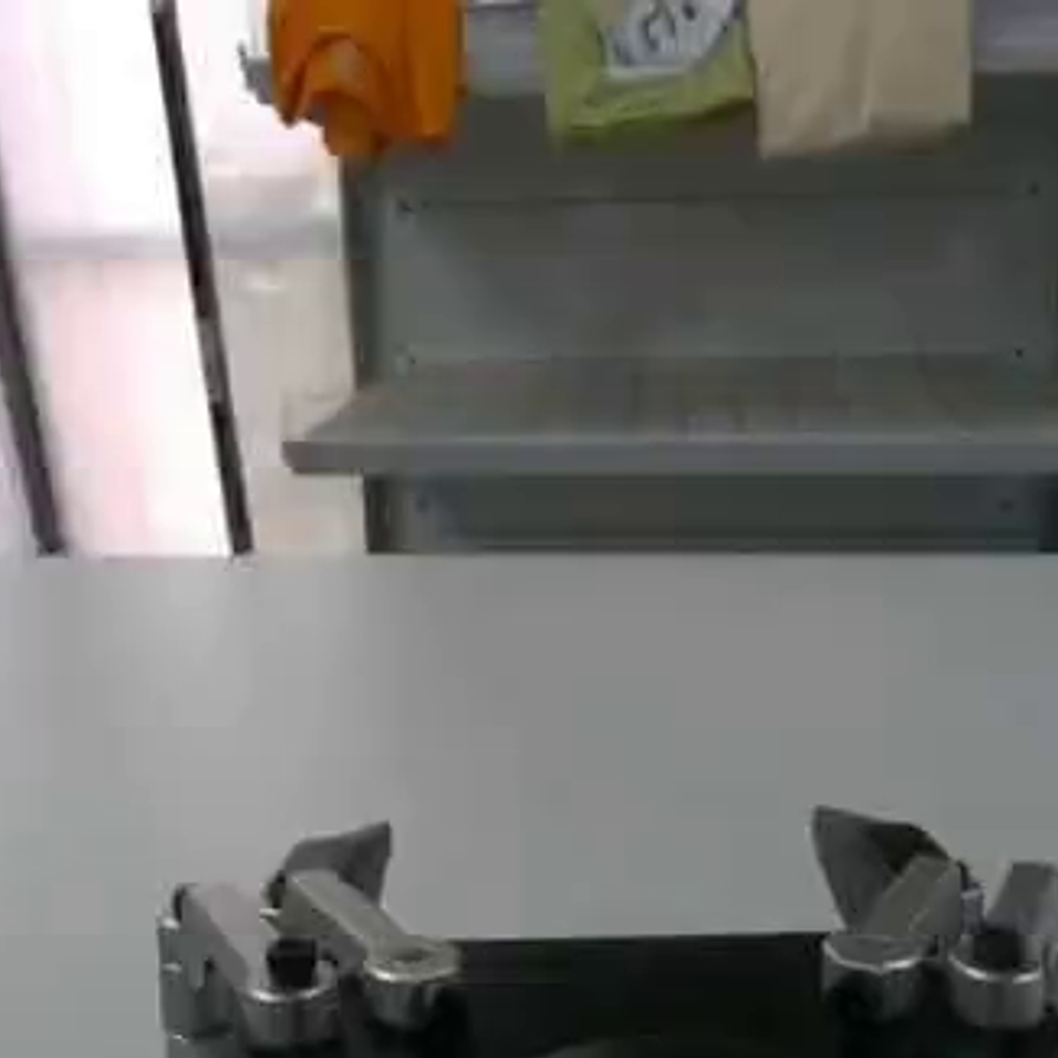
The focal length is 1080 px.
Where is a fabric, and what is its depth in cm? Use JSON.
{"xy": [864, 60], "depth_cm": 93.8}
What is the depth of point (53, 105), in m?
1.620
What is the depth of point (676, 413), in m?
1.154
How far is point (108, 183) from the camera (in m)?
1.650
